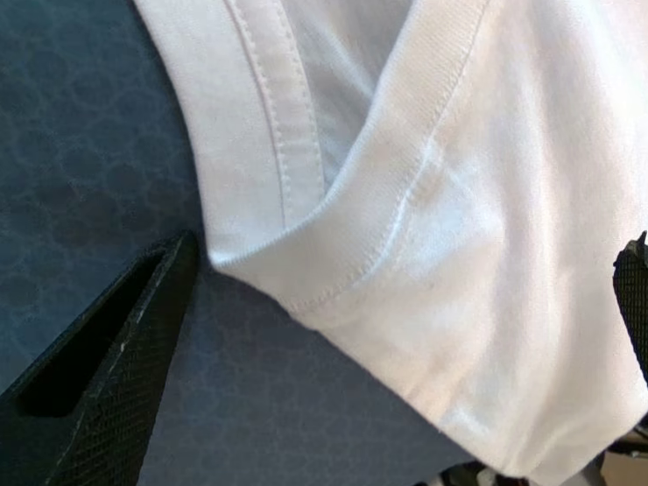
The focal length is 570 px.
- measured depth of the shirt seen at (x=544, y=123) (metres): 0.125
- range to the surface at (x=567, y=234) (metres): 0.134
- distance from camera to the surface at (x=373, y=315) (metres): 0.124
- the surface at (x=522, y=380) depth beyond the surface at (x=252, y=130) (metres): 0.025
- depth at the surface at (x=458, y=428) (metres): 0.142
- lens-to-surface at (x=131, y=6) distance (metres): 0.109
